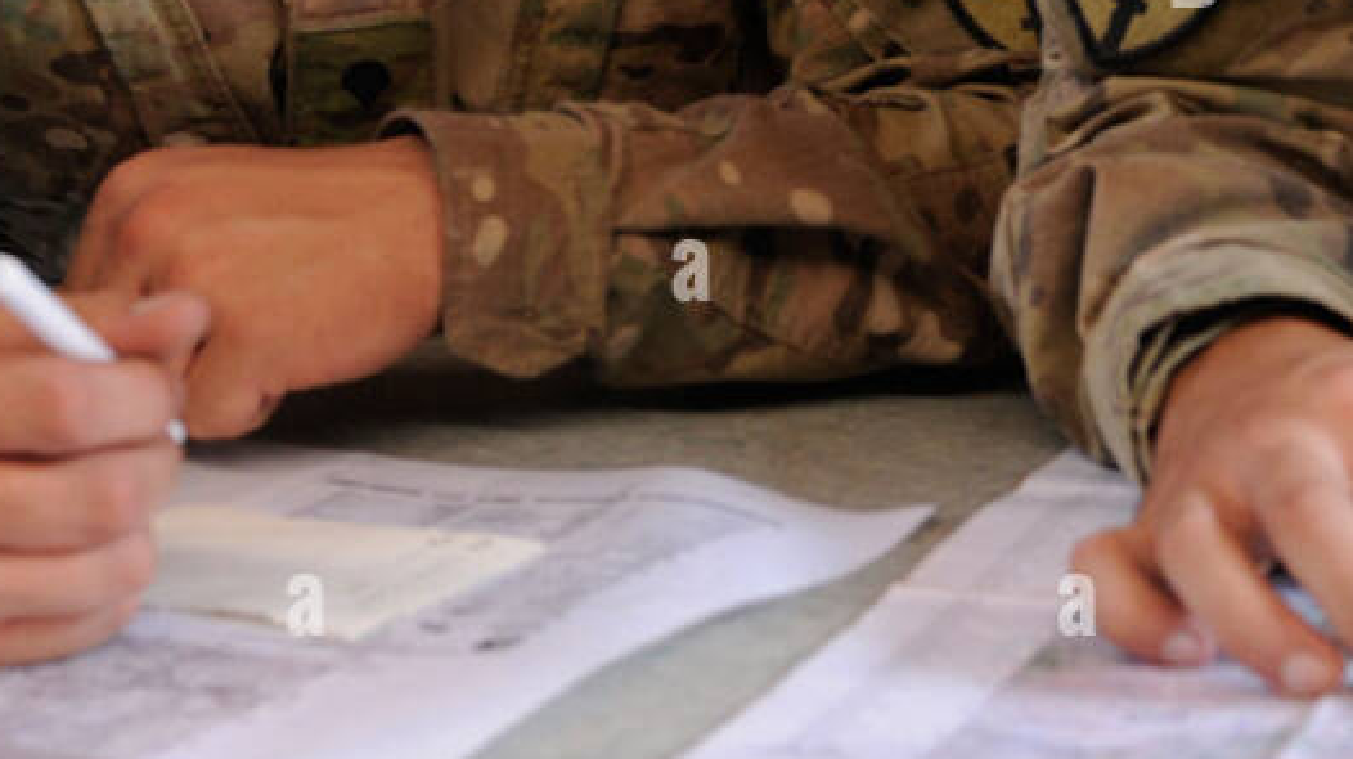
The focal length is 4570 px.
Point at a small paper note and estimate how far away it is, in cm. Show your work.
Pixel: (320, 569)
Opposite edges: (158, 569), (544, 551)
Size in pixels = sqrt((544 - 158)^2 + (569 - 551)^2) = 386 px
Actual size ≈ 10.3 cm
Distance = focal length * actual size / size in pixels = 4570 * 10.3 / 386 = 121.9 cm
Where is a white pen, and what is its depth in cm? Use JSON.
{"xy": [52, 317], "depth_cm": 117.1}
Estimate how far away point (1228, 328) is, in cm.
125.4
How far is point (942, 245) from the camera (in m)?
1.453
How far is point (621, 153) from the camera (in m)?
1.423
